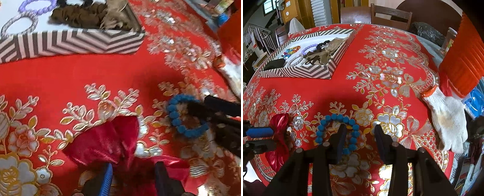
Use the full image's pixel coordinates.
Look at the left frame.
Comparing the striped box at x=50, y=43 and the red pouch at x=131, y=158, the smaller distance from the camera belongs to the red pouch.
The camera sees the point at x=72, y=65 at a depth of 6.9 inches.
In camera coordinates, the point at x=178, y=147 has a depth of 6.5 inches.
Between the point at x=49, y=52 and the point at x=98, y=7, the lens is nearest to the point at x=49, y=52.
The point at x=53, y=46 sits 6.3 inches from the camera.
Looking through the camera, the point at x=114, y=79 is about 7.2 inches away.
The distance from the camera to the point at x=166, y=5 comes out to 14.6 inches.
